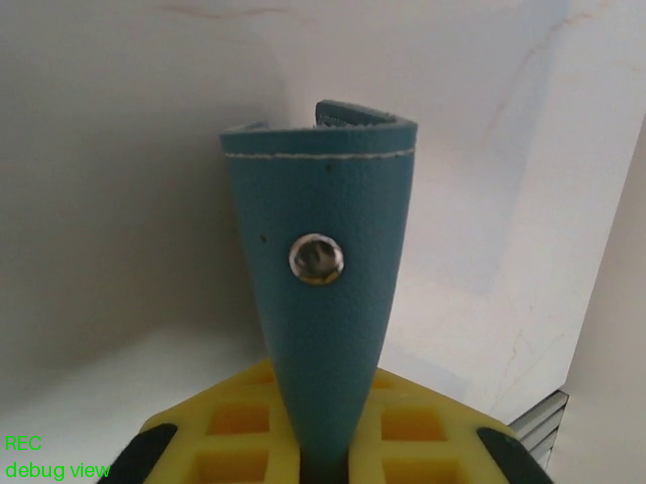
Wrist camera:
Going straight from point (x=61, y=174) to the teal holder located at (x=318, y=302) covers 6.8 cm.
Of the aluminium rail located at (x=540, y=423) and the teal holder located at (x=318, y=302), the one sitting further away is the aluminium rail.
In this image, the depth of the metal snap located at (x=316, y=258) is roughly 5.2 cm.
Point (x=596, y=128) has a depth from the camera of 31.3 cm.
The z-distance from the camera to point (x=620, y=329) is 43.3 cm.
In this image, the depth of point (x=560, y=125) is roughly 26.1 cm.
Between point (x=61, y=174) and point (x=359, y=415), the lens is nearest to point (x=359, y=415).
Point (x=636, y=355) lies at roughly 42.4 cm from the camera.
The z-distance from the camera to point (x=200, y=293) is 11.5 cm.
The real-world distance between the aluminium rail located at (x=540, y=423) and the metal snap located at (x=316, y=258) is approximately 48.0 cm.
